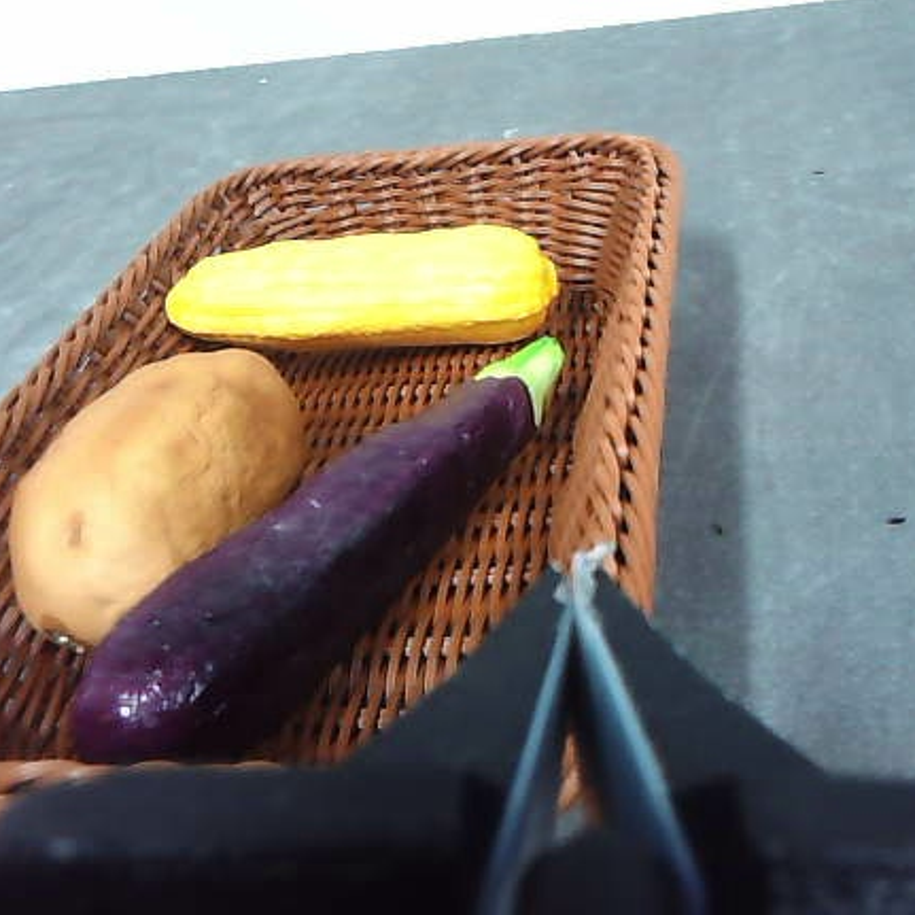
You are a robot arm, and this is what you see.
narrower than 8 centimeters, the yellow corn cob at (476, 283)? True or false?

true

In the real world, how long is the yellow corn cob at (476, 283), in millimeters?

133 millimeters

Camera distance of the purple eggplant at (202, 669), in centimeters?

20 centimeters

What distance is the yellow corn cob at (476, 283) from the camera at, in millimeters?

328 millimeters

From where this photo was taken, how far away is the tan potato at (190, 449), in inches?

10 inches

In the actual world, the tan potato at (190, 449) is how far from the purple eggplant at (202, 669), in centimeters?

7 centimeters

